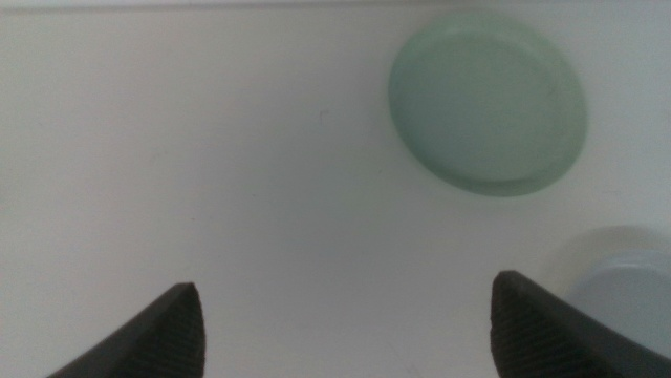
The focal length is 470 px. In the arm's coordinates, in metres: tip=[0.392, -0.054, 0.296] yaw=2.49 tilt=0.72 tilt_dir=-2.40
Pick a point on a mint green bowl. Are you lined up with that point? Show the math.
Mint green bowl: at (488, 108)
Where the gripper would land, going straight down: (294, 343)
Gap right in the image ≈ 0.184 m
Gap up in the image ≈ 0.208 m
Image right, in the arm's axes = (cos(yaw), sin(yaw)) = (cos(2.49), sin(2.49)) = (-0.795, 0.606)
Image up, in the arm's axes = (-sin(yaw), cos(yaw)) = (-0.606, -0.795)
Move = gap right * image right + gap up * image up = 0.184 * (-0.795, 0.606) + 0.208 * (-0.606, -0.795) = (-0.272, -0.054) m
Target = tip + move = (0.392, -0.054) + (-0.272, -0.054) = (0.120, -0.108) m
Distance to move = sqrt((-0.272)^2 + (-0.054)^2) = 0.277 m
Lined up (within 0.02 m)? 0.277 >= 0.02, so no
